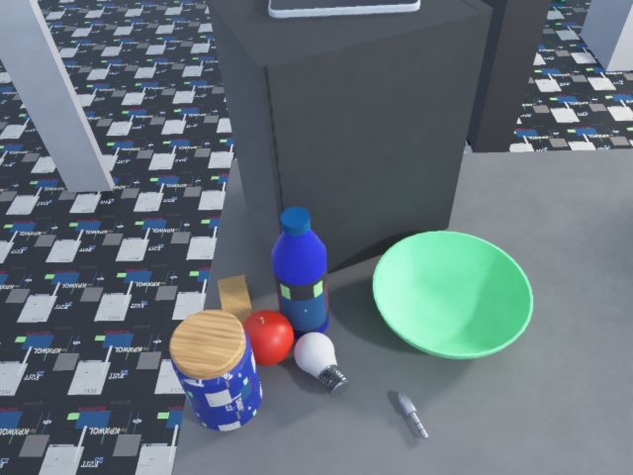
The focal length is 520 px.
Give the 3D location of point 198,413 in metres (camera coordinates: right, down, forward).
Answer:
(-0.125, 0.185, 0.549)

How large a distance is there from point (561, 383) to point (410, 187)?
288 millimetres

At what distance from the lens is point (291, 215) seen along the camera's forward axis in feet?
1.76

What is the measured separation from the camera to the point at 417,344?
57.9 centimetres

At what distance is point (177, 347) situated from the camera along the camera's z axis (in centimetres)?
49.9

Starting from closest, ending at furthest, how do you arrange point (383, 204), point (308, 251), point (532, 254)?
point (308, 251) → point (383, 204) → point (532, 254)

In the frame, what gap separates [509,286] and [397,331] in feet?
0.56

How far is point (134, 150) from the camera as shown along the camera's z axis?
98.21 inches

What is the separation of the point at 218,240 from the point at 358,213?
231 mm

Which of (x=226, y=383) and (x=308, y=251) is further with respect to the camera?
(x=308, y=251)

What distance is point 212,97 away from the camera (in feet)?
9.17

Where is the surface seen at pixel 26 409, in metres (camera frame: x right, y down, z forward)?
(-0.895, 0.529, 1.606)

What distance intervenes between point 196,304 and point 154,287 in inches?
7.29

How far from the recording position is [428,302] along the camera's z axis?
0.67 m

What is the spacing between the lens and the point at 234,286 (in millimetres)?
679

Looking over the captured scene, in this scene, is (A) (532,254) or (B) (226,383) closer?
(B) (226,383)

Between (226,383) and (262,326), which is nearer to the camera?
(226,383)

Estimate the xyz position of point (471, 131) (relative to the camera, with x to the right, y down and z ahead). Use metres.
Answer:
(0.713, -0.489, 2.398)

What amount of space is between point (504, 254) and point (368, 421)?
0.893 feet

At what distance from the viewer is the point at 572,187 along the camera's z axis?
81.7 cm

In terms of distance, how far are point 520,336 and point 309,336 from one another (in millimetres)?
261

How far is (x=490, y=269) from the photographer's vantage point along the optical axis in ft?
2.24

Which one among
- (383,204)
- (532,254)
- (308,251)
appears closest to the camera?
(308,251)
